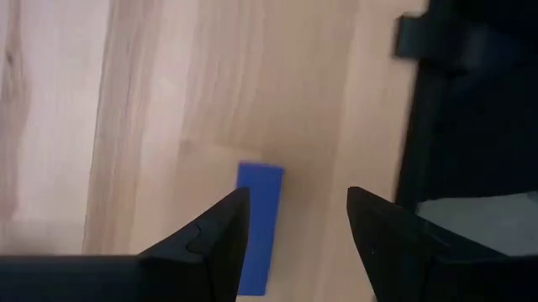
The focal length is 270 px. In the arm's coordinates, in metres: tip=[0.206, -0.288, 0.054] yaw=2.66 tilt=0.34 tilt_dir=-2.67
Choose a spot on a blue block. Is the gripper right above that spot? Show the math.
Blue block: pixel (258, 175)
Spot straight below the gripper: (269, 178)
Gap right in the picture ≈ -0.010 m
Gap up in the picture ≈ 0.005 m
Picture right, in the arm's axes = (cos(yaw), sin(yaw)) = (cos(2.66), sin(2.66)) = (-0.886, 0.463)
Picture up, in the arm's axes = (-sin(yaw), cos(yaw)) = (-0.463, -0.886)
Move = gap right * picture right + gap up * picture up = -0.010 * (-0.886, 0.463) + 0.005 * (-0.463, -0.886) = (0.007, -0.009) m
New position = tip + move = (0.206, -0.288) + (0.007, -0.009) = (0.213, -0.297) m
Length of the move = sqrt(0.007^2 + (-0.009)^2) = 0.011 m
Lined up (within 0.02 m)? 0.011 < 0.02, so yes
